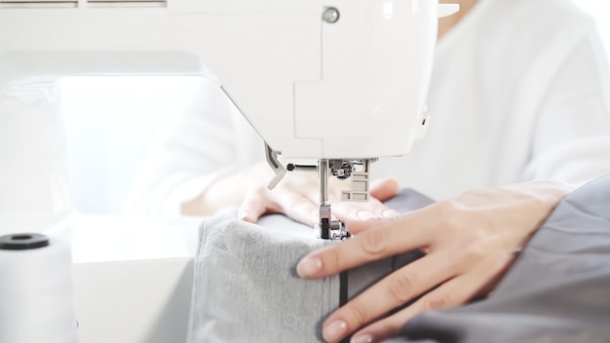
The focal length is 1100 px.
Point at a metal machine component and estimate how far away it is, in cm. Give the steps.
Location: (324, 208)
Edge pixels: (321, 159), (332, 239)
Size in the image = sqrt((332 - 321)^2 + (239 - 159)^2) = 81 px
Actual size ≈ 4.5 cm
Depth = focal length * actual size / size in the image = 1100 * 4.5 / 81 = 61.1 cm
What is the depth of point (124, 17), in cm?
57.6
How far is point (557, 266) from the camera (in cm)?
54.1
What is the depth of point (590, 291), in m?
0.528
